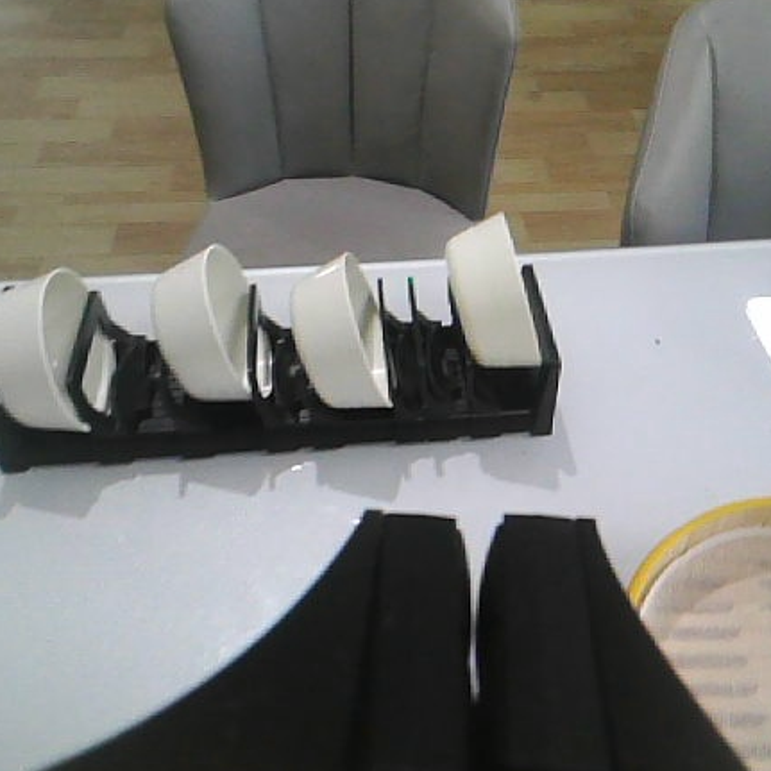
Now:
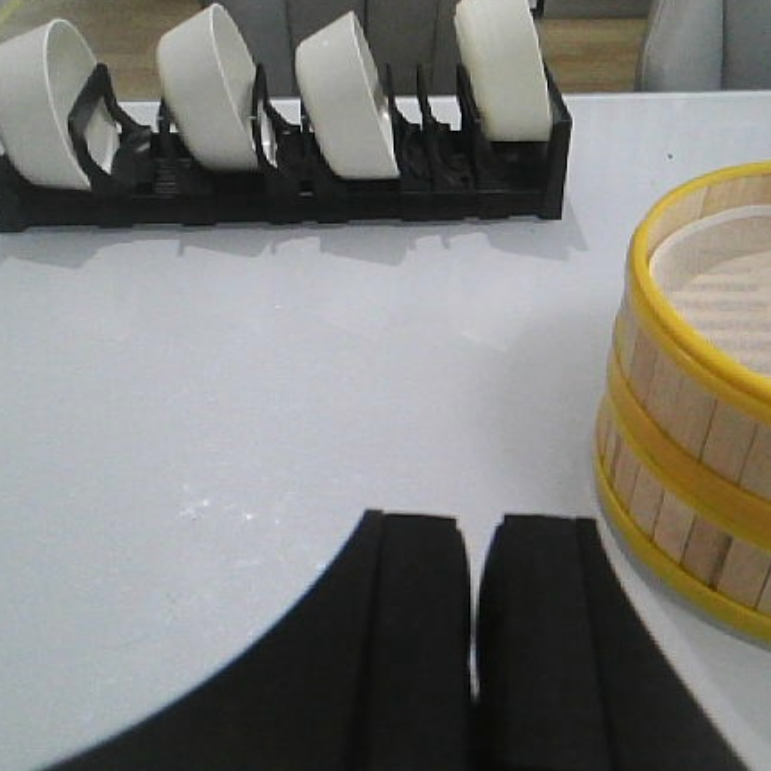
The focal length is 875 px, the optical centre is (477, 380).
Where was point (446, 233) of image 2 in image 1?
[440, 455]
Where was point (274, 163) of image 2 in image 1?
[269, 387]
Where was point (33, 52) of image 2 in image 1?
[29, 318]
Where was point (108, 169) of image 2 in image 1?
[104, 406]
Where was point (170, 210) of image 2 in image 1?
[169, 443]
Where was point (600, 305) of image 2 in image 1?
hidden
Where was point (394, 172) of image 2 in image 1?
[386, 402]
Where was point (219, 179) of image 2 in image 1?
[215, 414]
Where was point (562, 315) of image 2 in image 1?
hidden
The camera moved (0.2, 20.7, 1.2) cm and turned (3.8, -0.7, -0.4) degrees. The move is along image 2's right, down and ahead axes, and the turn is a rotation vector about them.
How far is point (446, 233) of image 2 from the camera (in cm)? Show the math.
Match in image 1: (440, 455)
Lens distortion: small
Without the rotation = (440, 455) rotated by (-3.8, 0.7, 0.4) degrees = (450, 514)
Disparity in y = 514 − 233 = 281 px
Pixels from centre = 514 − 380 = 134 px
Depth = (focal length × move down − pixels from centre × move ahead) ÷ disparity = (875 × 20.7 − 134 × 1.2) ÷ 281 = (18112.5 − 160.8) ÷ 281 = 17951.7 ÷ 281 = 63.9 cm
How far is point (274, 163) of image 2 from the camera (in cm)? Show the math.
Match in image 1: (269, 387)
Lens distortion: small
Without the rotation = (269, 387) rotated by (-3.8, 0.7, 0.4) degrees = (279, 444)
Disparity in y = 444 − 163 = 281 px
Pixels from centre = 444 − 380 = 64 px
Depth = (focal length × move down − pixels from centre × move ahead) ÷ disparity = (875 × 20.7 − 64 × 1.2) ÷ 281 = (18112.5 − 76.8) ÷ 281 = 18035.7 ÷ 281 = 64.2 cm
